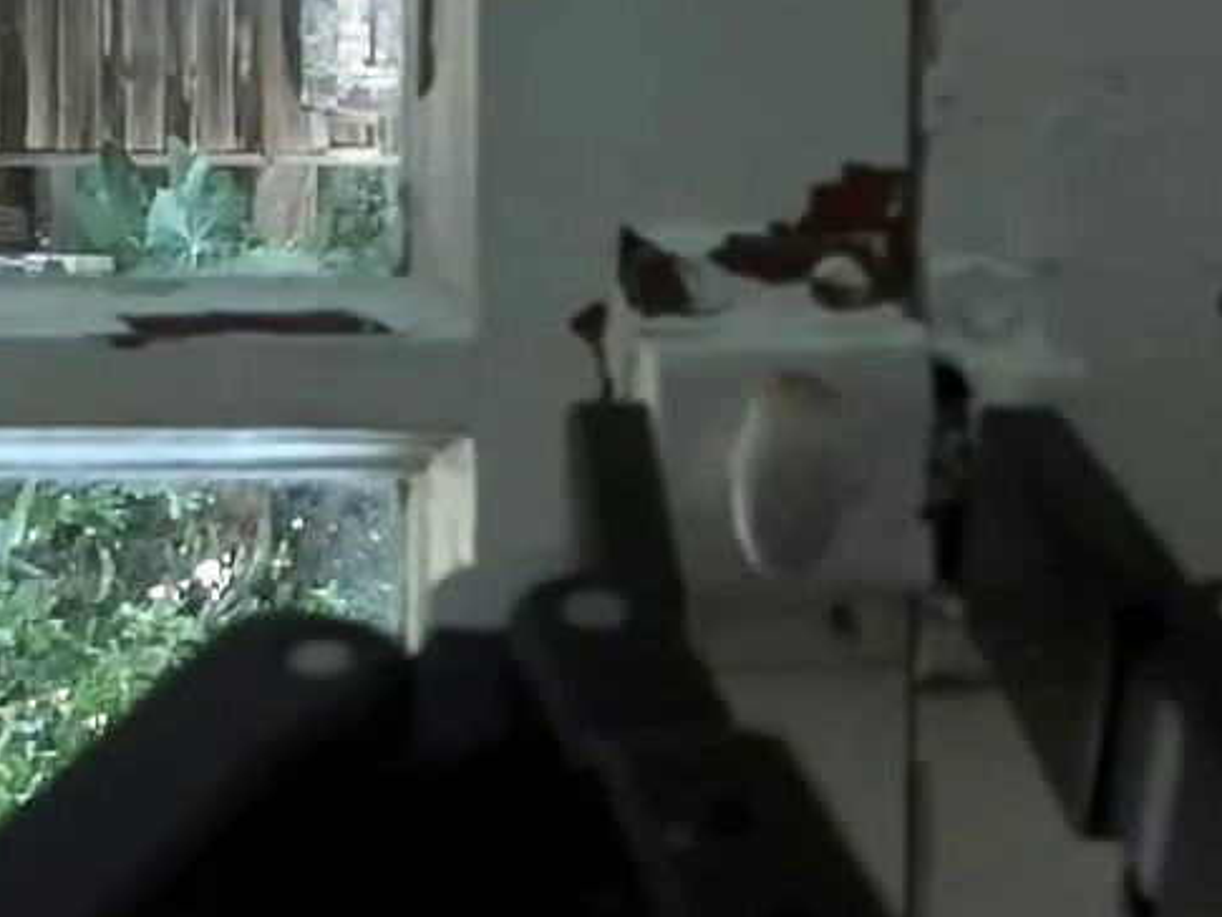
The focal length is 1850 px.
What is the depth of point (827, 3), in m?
0.198
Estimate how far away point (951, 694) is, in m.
0.200
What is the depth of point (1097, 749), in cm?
13.7
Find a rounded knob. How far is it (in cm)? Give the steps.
Position in the image: (784, 457)
Edges: (801, 374), (801, 575)
Size in pixels = 575 − 374 = 201 px
Actual size ≈ 2.0 cm
Depth = focal length × actual size ÷ size in pixels = 1850 × 2.0 ÷ 201 = 18.4 cm
